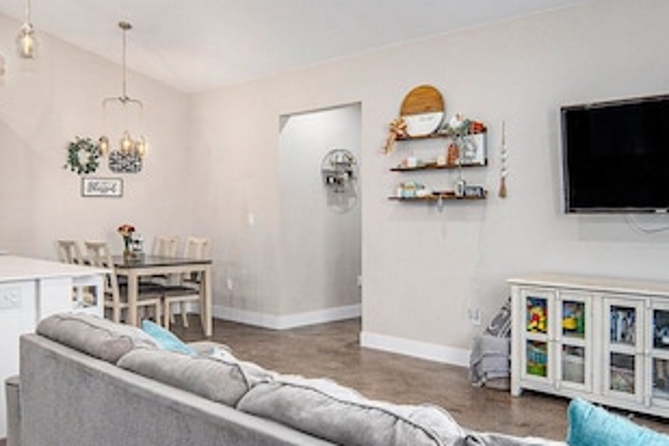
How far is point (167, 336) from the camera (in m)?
2.345
